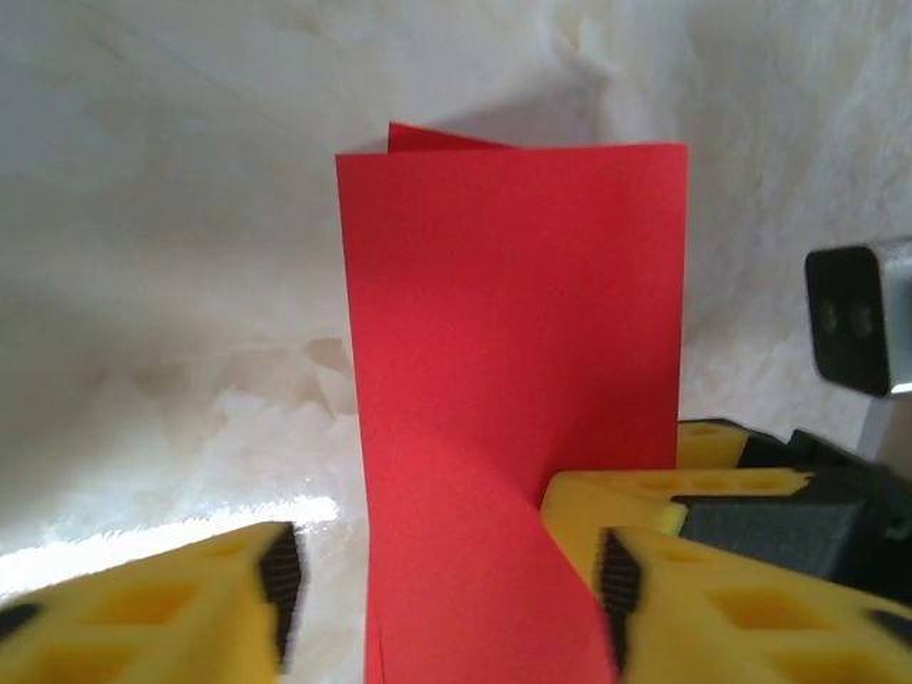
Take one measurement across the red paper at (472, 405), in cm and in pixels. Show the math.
Real size ≈ 8.7 cm
Edges: (359, 405), (676, 405)
Size in the image = 676 - 359 = 317 px
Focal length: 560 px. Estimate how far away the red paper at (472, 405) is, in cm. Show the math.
Distance = focal length · real size / size in the image = 560 · 8.7 / 317 = 15.4 cm
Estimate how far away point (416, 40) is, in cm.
12.9
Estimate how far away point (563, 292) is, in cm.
14.5
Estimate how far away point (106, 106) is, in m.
0.093
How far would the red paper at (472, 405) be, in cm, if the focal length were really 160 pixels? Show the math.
Distance = focal length · real size / size in the image = 160 · 8.7 / 317 = 4.4 cm
